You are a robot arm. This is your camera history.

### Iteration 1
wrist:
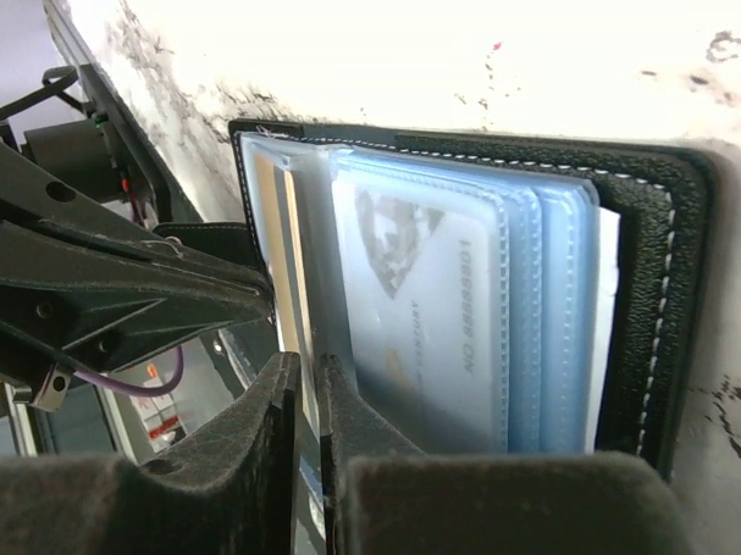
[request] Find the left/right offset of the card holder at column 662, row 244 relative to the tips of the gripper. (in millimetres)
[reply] Right 48 millimetres.

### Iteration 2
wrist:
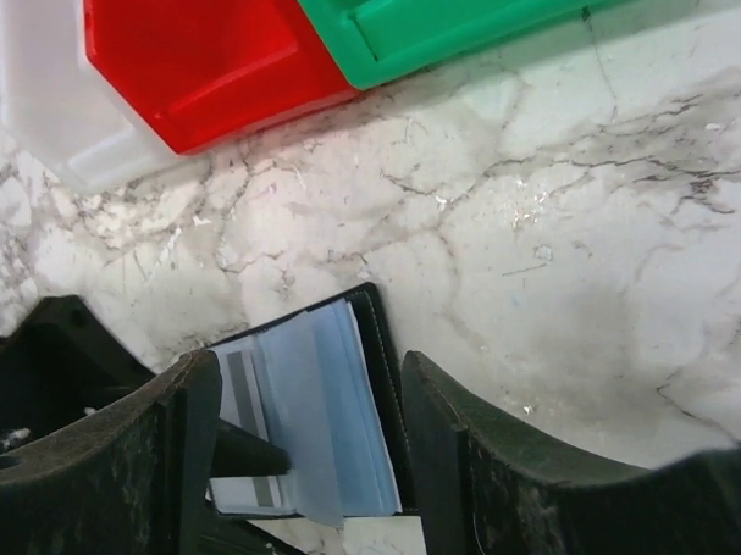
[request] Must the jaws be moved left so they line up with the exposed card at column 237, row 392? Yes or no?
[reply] Yes.
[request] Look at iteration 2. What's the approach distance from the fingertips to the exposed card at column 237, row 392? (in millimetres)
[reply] 66 millimetres.

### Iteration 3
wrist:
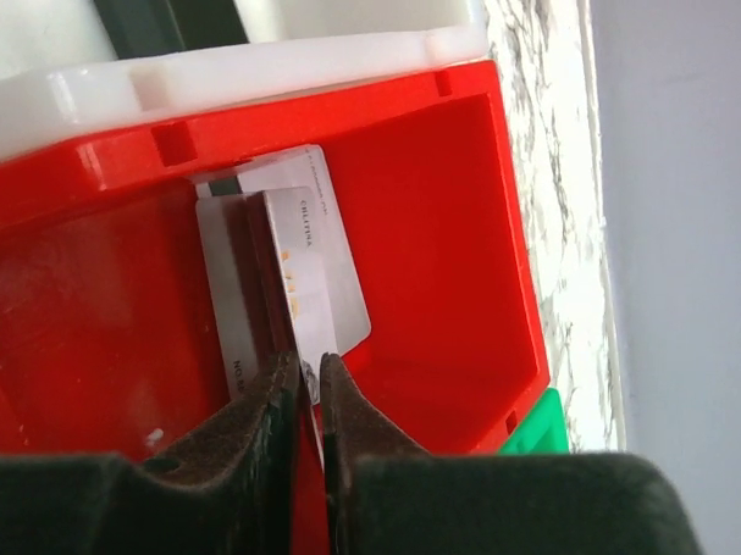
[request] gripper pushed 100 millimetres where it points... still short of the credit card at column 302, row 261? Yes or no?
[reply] No.
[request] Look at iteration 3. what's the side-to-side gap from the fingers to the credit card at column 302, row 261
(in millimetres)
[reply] Left 5 millimetres.
